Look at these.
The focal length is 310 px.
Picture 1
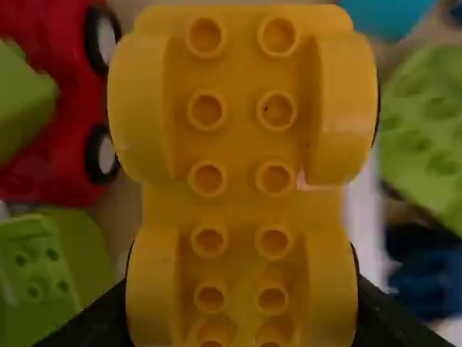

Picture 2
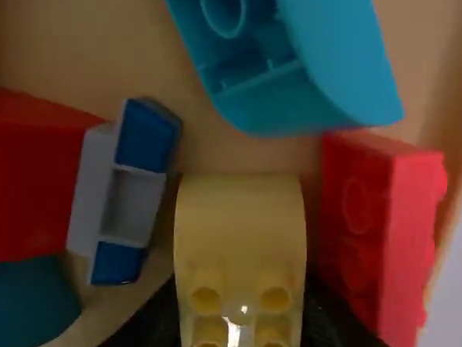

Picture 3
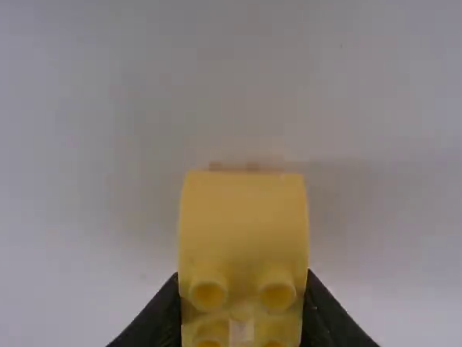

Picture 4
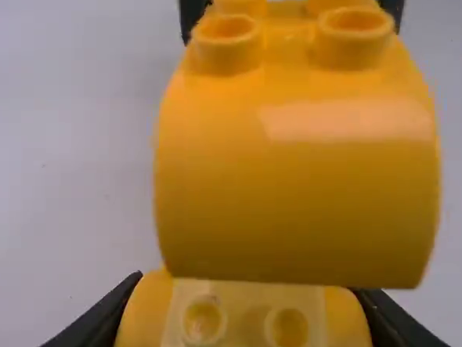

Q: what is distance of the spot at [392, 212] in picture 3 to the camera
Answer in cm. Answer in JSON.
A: {"result_cm": 10.5}
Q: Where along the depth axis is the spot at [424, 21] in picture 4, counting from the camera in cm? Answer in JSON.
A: {"result_cm": 23.3}
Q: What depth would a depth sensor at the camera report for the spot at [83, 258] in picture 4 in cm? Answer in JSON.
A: {"result_cm": 11.2}
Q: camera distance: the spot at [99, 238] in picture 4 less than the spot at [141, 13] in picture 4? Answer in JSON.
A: {"result": true}
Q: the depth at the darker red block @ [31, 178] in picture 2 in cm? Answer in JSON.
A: {"result_cm": 6.8}
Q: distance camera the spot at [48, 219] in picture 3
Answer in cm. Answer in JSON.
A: {"result_cm": 10.6}
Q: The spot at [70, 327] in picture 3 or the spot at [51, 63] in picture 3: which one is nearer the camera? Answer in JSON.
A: {"result": "spot at [51, 63] in picture 3"}
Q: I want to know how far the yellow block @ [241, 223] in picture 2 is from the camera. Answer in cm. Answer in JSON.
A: {"result_cm": 7.5}
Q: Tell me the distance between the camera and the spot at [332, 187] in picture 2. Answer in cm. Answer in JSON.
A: {"result_cm": 8.0}
